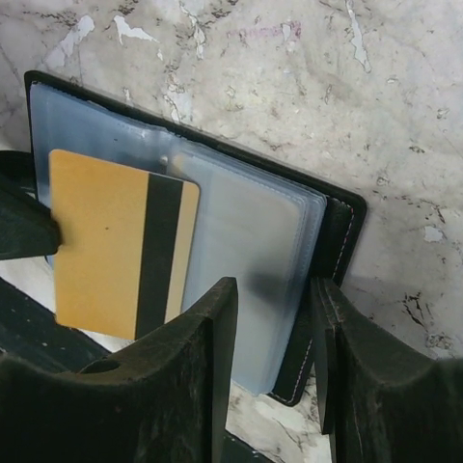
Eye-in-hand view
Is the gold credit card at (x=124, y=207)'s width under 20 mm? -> No.
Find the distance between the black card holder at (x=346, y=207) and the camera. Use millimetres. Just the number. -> 140
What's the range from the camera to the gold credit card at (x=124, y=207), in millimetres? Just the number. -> 156
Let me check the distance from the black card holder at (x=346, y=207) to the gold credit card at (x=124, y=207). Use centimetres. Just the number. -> 8.3
